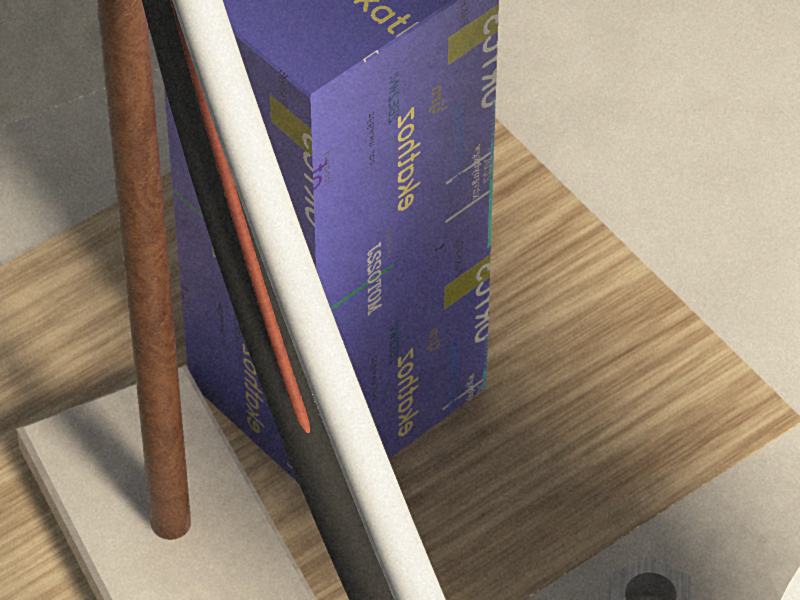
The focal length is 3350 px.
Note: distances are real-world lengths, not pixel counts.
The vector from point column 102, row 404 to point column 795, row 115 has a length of 28.1 centimeters.
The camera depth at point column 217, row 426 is 111.1 centimeters.
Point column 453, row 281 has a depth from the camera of 107.5 centimeters.
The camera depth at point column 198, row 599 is 106.8 centimeters.
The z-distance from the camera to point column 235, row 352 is 109.3 centimeters.
